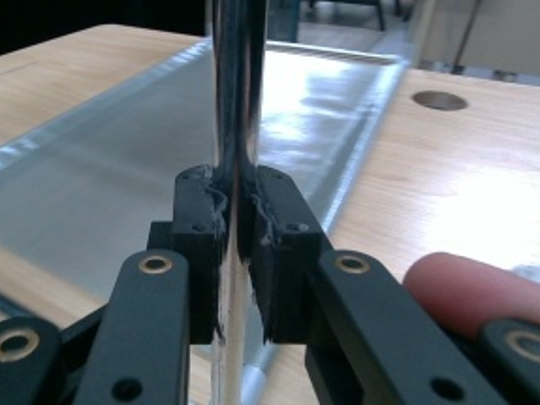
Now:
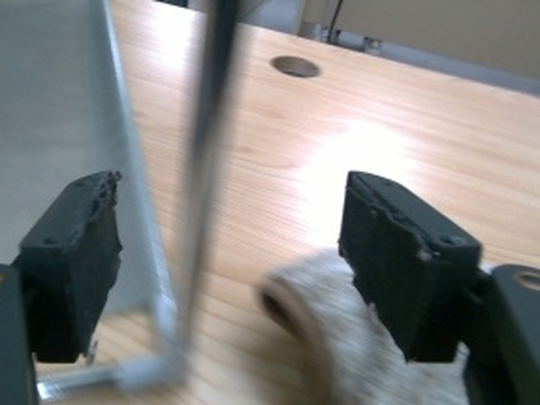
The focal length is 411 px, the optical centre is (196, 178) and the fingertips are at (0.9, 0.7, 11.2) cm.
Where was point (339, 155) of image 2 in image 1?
[503, 183]
